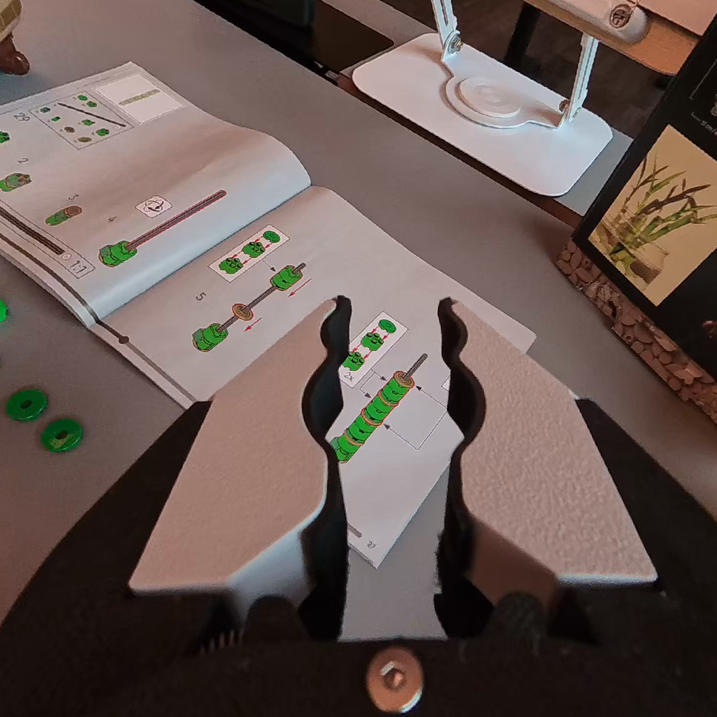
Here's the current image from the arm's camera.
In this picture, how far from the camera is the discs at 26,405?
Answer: about 24.7 cm
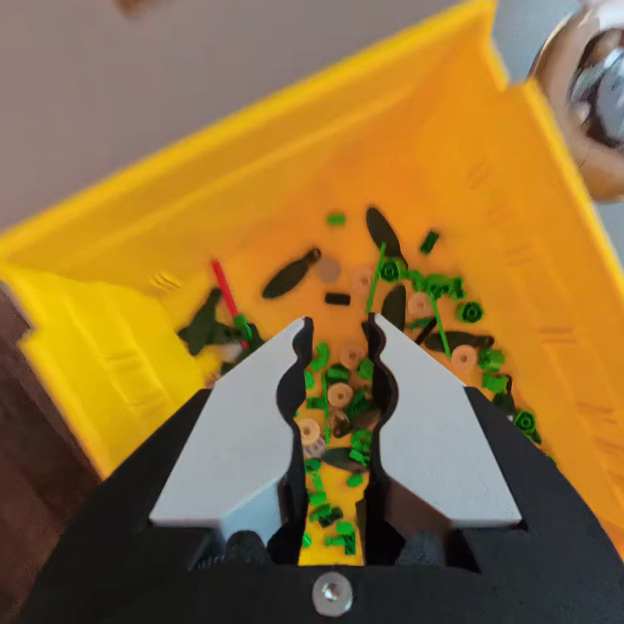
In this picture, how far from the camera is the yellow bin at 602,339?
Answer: about 14.8 cm
